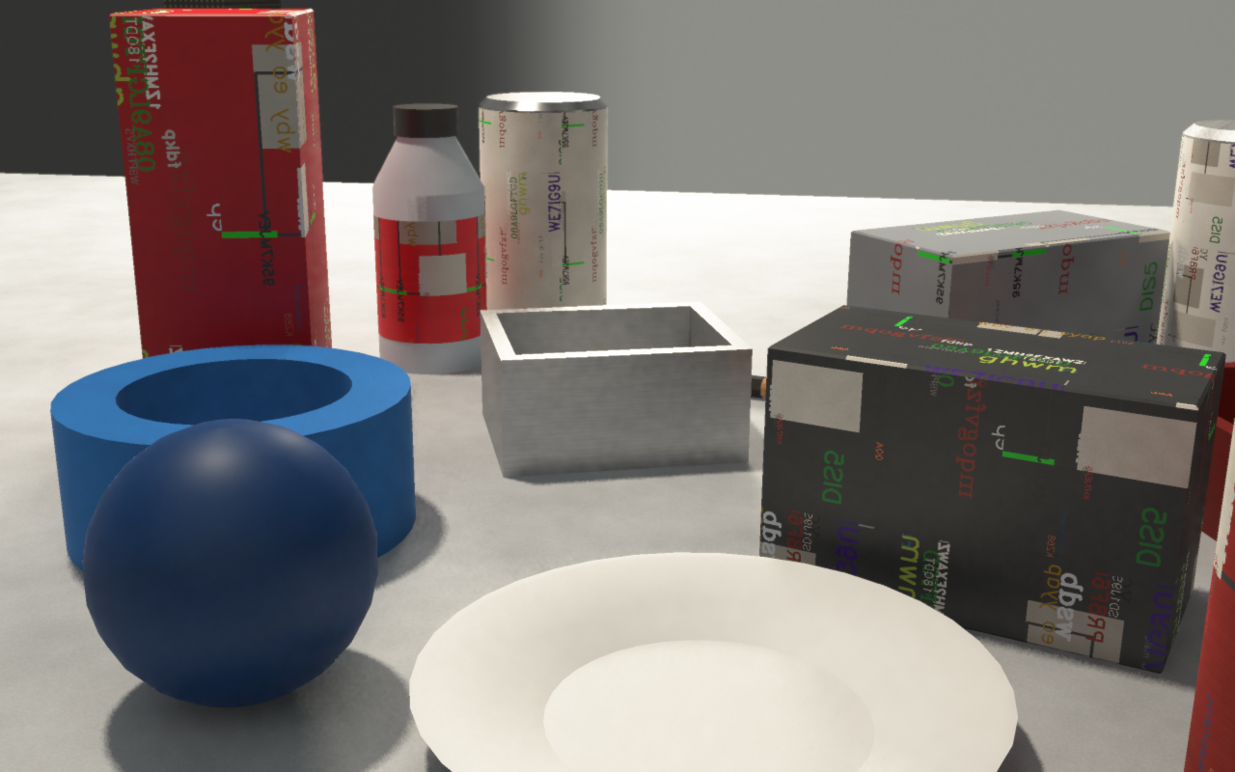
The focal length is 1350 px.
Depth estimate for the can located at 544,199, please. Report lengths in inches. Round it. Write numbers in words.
twenty-seven inches
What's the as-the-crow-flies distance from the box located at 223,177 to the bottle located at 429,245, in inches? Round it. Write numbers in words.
five inches
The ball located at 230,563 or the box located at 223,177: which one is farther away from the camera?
the box
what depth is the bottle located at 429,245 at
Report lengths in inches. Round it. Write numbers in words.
twenty-five inches
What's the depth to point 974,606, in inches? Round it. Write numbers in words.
fifteen inches
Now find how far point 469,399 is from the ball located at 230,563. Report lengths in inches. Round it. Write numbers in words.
twelve inches
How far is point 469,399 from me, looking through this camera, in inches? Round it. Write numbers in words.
twenty-four inches
